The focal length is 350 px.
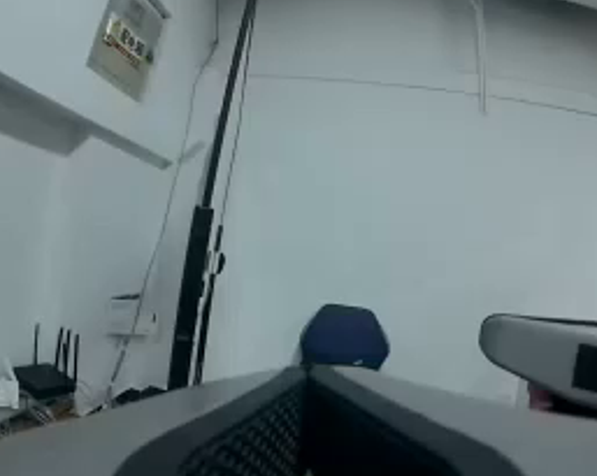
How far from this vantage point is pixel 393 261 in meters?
1.978

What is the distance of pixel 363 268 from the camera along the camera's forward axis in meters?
1.999

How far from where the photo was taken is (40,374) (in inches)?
48.63

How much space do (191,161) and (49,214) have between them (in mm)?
1007

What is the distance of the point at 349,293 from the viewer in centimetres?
200.3

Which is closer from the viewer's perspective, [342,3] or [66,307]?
[66,307]

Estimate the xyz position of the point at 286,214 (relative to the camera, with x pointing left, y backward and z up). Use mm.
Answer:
(70, -2072, 137)

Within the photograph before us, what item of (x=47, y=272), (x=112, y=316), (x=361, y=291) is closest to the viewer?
(x=47, y=272)

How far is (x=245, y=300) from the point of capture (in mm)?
2077

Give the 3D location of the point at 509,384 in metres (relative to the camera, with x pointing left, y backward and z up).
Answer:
(-1.253, -1.859, -0.908)

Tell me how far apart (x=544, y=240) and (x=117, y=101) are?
8.062 feet

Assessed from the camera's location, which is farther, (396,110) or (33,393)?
(396,110)

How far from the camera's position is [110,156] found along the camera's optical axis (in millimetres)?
1601

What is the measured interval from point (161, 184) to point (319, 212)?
0.993 meters

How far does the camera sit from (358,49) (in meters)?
2.056

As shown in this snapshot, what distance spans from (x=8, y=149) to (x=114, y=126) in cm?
51.6

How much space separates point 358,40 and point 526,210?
1520 mm

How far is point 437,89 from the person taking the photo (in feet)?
6.485

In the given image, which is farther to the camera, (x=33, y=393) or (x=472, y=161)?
(x=472, y=161)

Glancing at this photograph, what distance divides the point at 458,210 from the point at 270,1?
6.298 feet

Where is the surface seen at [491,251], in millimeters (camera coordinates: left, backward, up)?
(-1129, -1903, -99)

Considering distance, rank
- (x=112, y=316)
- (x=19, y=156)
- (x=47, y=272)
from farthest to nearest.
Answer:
(x=112, y=316)
(x=47, y=272)
(x=19, y=156)

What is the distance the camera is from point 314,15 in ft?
6.903
